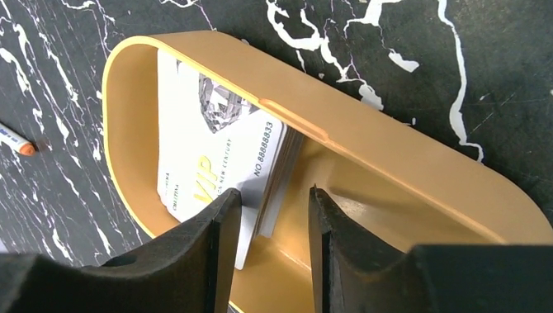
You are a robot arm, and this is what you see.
Guess how far the spot at pixel (68, 51) is from the lens. (in centimeters) Approximately 25.4 centimeters.
Which is the far one, the spot at pixel (235, 198) or the spot at pixel (19, 20)? The spot at pixel (19, 20).
Which is the more distant of the spot at pixel (165, 215) and the spot at pixel (56, 70)? The spot at pixel (56, 70).
How far away does the spot at pixel (229, 186) sit from the point where this was shot? (in centimeters) Approximately 15.8 centimeters.
i need the depth for the spot at pixel (251, 115)
(in centimeters) Approximately 13.8 centimeters.
